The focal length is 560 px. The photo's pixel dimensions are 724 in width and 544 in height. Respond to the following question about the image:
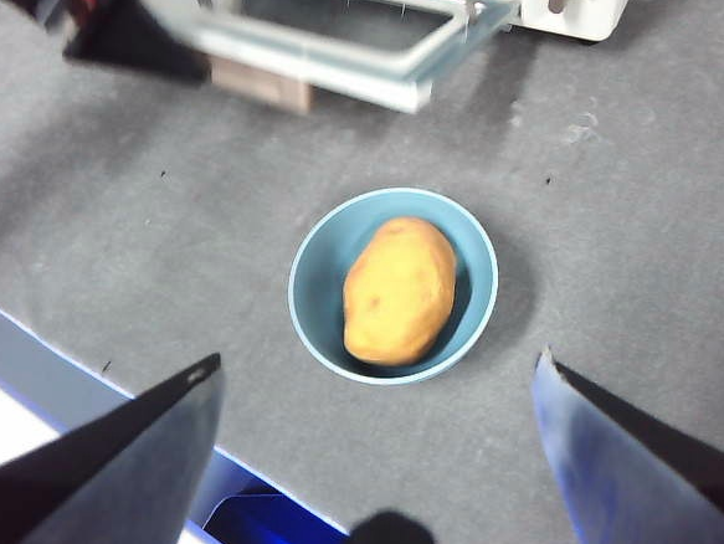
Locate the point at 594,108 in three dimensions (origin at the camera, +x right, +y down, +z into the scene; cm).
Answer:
(16.5, -11.6, 39.3)

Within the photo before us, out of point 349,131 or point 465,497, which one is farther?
point 349,131

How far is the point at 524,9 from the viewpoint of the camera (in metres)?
0.390

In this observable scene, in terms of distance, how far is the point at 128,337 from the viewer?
40.4cm

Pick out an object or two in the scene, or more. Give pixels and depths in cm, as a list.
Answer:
- potato [399, 290]: 31.1 cm

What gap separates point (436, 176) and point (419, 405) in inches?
6.41

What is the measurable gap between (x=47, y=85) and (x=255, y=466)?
41.8 centimetres

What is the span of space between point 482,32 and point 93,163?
1.094 feet

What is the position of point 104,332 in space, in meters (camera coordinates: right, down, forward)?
(-0.183, 0.043, 0.410)

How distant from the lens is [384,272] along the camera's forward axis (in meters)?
0.317

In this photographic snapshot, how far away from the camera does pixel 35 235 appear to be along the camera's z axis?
0.462 meters

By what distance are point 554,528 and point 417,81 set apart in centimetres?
24.4

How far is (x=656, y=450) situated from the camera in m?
0.087

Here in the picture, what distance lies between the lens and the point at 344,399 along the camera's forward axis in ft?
1.156

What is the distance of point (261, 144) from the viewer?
0.449m

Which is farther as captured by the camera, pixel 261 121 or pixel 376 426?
pixel 261 121

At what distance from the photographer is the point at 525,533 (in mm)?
299

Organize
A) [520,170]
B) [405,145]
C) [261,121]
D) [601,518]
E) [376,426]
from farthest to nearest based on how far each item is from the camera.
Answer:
[261,121], [405,145], [520,170], [376,426], [601,518]
